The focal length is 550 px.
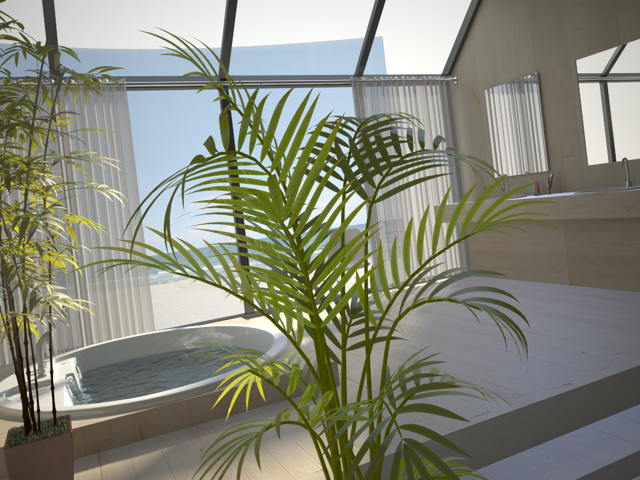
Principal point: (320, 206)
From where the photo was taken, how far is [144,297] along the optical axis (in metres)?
4.44

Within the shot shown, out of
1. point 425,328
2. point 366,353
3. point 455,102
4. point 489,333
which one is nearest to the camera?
point 366,353

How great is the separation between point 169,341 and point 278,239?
456 inches

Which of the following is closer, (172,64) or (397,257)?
(397,257)

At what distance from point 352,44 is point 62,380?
560 inches

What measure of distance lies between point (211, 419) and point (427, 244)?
11.4ft

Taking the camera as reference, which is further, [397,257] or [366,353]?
[397,257]

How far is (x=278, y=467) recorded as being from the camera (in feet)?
6.55

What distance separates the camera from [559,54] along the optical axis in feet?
15.3

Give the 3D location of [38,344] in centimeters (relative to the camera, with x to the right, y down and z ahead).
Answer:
(-155, 76, 305)

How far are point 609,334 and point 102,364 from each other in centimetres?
317

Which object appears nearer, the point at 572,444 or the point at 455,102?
the point at 572,444

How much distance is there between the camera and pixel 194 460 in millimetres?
2131

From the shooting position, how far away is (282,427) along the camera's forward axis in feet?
7.71

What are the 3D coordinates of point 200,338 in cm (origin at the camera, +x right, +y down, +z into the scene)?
(-85, 93, 392)

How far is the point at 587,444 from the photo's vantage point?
225 centimetres

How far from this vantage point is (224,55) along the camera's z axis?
472 cm

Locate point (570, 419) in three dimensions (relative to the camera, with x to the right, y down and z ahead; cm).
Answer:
(108, 91, 237)

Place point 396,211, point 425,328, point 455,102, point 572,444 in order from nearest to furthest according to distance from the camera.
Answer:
point 572,444 < point 425,328 < point 396,211 < point 455,102

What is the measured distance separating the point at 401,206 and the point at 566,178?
1.52 metres

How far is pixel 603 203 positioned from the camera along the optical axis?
3835 mm

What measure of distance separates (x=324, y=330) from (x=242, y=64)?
48.7ft

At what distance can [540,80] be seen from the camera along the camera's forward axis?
486cm
